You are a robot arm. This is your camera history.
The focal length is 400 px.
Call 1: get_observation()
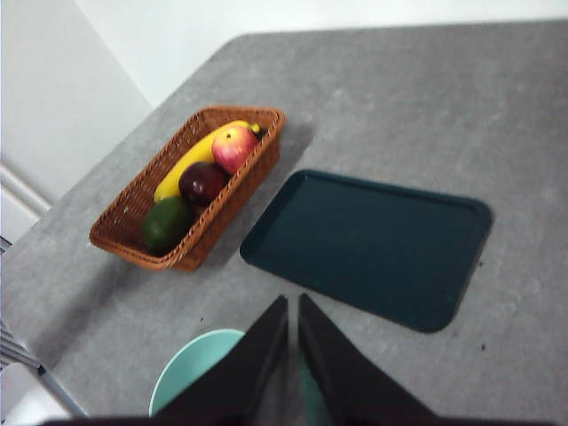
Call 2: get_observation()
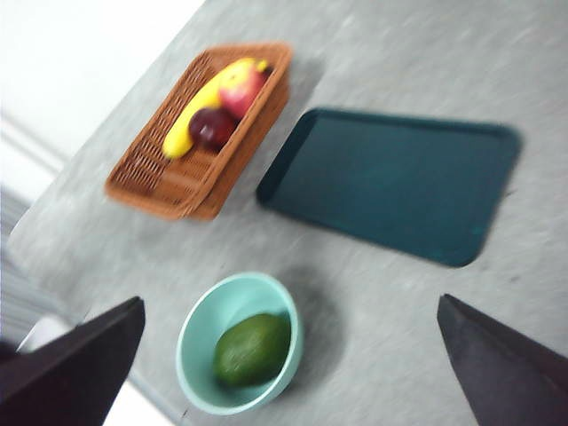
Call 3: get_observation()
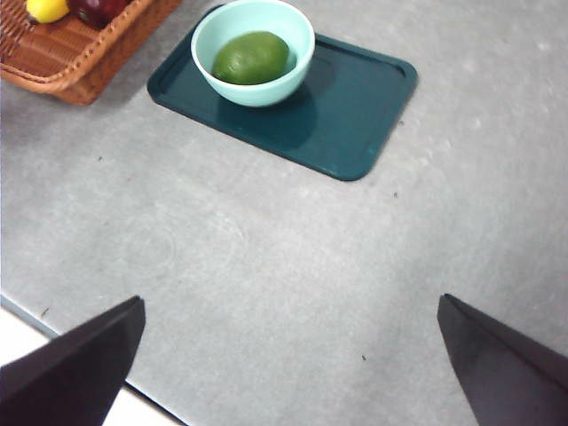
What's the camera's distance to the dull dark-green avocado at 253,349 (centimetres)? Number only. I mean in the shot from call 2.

34.7

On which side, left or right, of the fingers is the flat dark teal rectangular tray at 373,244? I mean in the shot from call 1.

right

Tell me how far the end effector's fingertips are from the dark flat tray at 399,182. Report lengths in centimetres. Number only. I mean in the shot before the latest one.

32.6

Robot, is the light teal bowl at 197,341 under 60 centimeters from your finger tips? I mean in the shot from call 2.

yes

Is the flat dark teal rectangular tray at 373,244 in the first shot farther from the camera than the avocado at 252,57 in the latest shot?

yes

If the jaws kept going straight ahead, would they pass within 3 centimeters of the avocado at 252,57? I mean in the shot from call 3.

no

